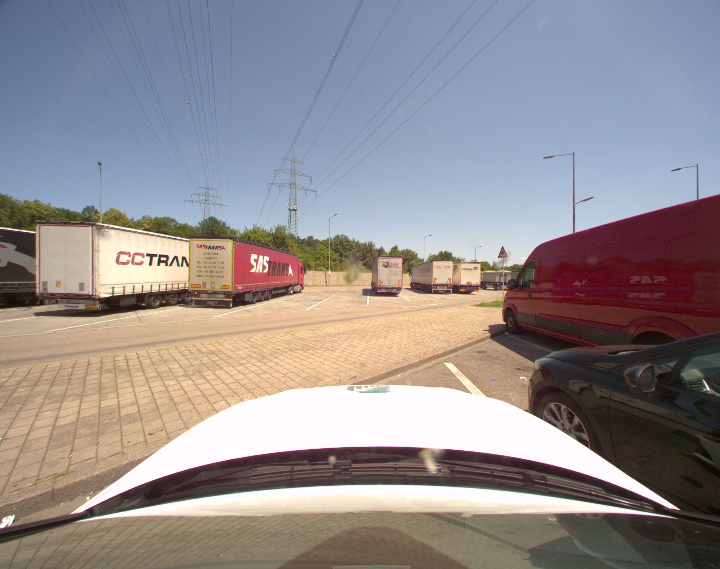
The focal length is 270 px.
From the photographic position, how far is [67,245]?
37.4ft

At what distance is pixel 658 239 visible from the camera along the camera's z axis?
3.72m

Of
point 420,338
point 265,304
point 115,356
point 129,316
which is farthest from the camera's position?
point 265,304

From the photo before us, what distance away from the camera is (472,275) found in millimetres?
32781

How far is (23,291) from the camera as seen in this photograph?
1403cm

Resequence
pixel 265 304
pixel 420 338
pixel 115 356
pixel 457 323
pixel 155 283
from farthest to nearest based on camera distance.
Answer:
1. pixel 265 304
2. pixel 155 283
3. pixel 457 323
4. pixel 420 338
5. pixel 115 356

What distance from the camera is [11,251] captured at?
13466 mm

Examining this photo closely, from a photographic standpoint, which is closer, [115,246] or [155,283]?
[115,246]

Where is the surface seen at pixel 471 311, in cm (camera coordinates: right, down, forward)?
(505, 132, 1280)

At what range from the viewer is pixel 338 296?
2500cm

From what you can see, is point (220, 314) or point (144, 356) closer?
point (144, 356)

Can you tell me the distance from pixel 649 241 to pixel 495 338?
408 centimetres

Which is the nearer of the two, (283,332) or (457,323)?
(283,332)

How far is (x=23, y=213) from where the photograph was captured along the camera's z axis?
239 ft

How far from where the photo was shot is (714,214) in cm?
311

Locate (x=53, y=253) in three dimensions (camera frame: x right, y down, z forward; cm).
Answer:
(-1327, -123, 1146)

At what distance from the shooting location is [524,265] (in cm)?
744

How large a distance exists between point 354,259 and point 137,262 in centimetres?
4497

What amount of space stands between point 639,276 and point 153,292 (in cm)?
1865

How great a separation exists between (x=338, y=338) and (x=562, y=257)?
5.36 meters

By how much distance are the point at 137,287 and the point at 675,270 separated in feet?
60.1

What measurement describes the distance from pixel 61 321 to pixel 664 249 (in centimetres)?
1769

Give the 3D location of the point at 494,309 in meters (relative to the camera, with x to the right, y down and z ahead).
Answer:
(6.46, 1.32, 13.42)
